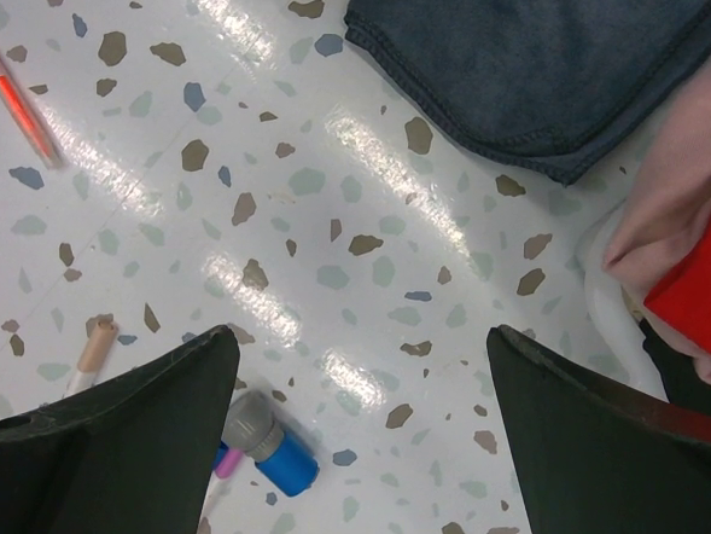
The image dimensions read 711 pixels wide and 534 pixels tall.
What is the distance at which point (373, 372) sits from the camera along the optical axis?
301 mm

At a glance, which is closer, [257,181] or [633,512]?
[633,512]

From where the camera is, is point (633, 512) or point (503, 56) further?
point (503, 56)

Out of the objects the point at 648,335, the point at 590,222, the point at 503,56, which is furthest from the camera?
the point at 590,222

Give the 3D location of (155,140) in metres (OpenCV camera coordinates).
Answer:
(-0.115, -0.072, 0.275)

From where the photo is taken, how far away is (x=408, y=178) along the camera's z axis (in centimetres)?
28.1

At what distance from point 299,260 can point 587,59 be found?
0.198m

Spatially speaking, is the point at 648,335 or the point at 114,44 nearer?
the point at 648,335

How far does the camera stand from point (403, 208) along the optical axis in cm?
28.4

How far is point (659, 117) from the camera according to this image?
276mm

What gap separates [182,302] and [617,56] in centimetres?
28.9

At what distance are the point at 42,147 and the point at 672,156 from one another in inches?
12.17

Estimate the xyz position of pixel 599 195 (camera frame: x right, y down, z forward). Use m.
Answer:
(0.148, -0.044, 0.285)

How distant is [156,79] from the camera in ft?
0.883

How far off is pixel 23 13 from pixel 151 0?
0.070 m

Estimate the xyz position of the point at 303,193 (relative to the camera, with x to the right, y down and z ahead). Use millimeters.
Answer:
(-31, -43, 282)

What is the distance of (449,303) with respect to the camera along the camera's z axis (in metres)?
0.295

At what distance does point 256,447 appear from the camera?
27.9 cm

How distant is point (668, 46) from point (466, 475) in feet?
0.943

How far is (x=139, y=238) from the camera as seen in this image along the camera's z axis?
28.4 cm

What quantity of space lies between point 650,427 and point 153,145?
0.909ft

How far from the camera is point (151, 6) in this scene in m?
0.263

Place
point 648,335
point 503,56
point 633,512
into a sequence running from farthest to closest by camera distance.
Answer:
1. point 503,56
2. point 648,335
3. point 633,512
